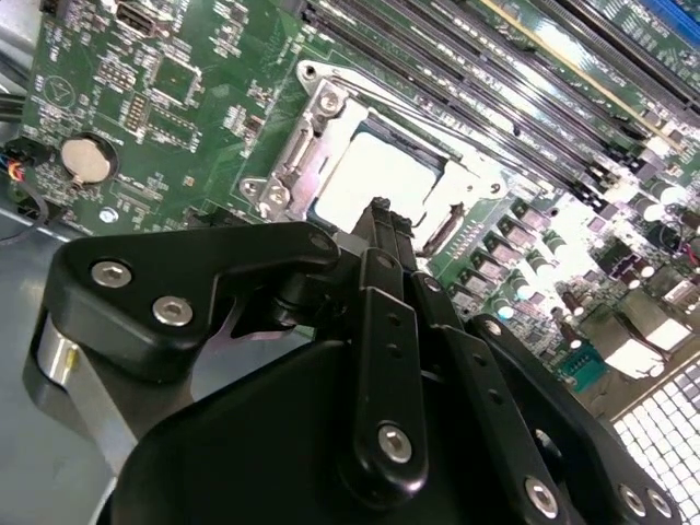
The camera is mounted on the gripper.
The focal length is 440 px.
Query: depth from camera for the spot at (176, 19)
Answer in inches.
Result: 6.4 in.
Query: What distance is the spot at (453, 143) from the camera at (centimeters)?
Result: 18.3 cm.
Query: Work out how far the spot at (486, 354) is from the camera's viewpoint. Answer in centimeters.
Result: 9.5 cm.
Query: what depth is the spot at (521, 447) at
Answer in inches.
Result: 2.8 in.
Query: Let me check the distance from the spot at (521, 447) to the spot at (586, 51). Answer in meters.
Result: 0.157 m.
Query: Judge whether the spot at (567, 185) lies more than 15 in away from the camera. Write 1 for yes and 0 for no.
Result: 0
